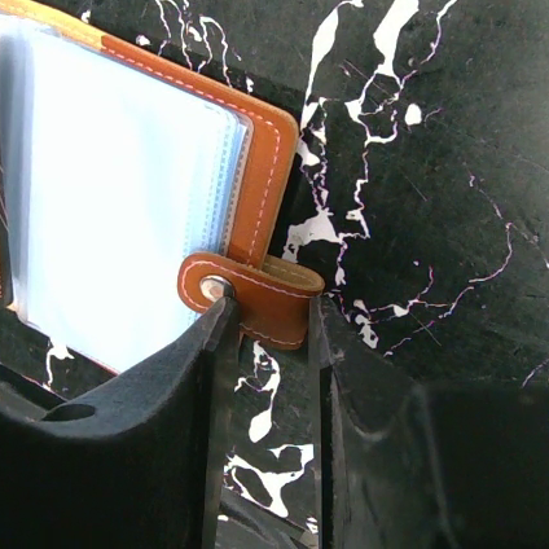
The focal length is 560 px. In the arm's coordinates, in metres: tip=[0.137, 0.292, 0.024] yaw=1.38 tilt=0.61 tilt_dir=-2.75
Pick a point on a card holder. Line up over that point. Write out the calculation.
Card holder: at (144, 209)
Going straight down, the gripper lands at: (270, 310)
Offset right in the image ≈ -0.034 m
Offset up in the image ≈ 0.025 m
Image right, in the arm's axes = (cos(yaw), sin(yaw)) = (cos(1.38), sin(1.38)) = (0.190, 0.982)
Image up, in the arm's axes = (-sin(yaw), cos(yaw)) = (-0.982, 0.190)
Move = offset right × image right + offset up × image up = -0.034 × (0.190, 0.982) + 0.025 × (-0.982, 0.190) = (-0.031, -0.029) m
Target = tip + move = (0.137, 0.292) + (-0.031, -0.029) = (0.106, 0.263) m
Distance to move = √((-0.031)² + (-0.029)²) = 0.042 m
Lined up already (within 0.02 m)? 0.042 ≥ 0.02, so no
